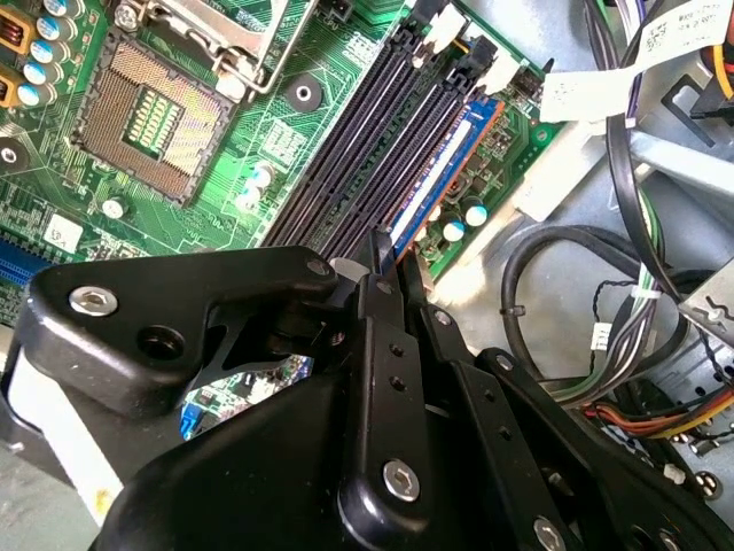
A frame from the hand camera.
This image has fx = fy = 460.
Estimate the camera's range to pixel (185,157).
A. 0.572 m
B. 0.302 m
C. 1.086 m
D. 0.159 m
D. 0.159 m
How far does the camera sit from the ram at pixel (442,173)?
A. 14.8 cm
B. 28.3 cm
A. 14.8 cm
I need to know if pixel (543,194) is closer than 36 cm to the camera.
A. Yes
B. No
A. Yes
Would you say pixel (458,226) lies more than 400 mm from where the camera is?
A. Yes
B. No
B. No
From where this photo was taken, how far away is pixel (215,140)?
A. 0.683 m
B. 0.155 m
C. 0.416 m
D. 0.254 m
B. 0.155 m
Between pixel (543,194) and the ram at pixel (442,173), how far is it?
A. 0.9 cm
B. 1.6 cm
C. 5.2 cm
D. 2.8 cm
C. 5.2 cm
